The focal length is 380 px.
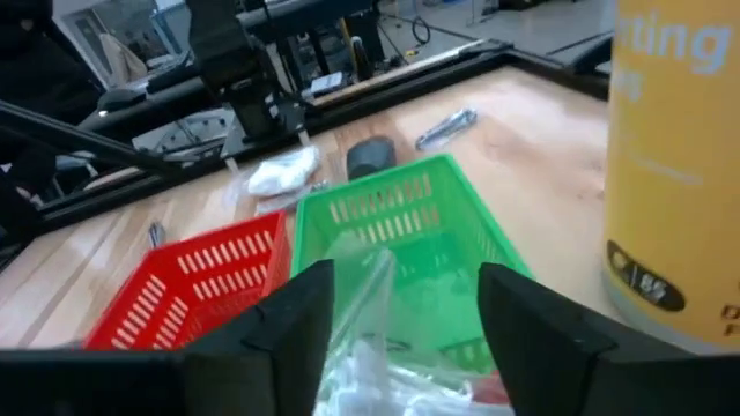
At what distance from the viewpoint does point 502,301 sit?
8.9 cm

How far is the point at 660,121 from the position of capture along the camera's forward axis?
0.123m

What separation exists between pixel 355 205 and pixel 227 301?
4.97 inches

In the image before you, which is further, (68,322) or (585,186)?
(68,322)

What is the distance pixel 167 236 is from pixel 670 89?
1.466 ft

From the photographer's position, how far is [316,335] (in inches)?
3.34

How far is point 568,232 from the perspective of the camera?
0.251 m

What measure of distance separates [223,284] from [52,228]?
420 mm

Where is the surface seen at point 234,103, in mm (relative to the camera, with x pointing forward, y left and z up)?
(500, 182, 141)

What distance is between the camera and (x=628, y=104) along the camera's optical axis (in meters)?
0.134

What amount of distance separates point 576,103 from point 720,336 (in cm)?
29.8

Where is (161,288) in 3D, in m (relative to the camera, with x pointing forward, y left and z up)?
(0.274, 0.153, -0.058)

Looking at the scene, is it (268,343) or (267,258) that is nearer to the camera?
(268,343)

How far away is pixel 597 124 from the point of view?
346 mm

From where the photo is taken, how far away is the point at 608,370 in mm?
56

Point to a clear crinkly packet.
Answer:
(382, 358)

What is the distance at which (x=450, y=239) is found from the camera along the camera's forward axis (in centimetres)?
27.2
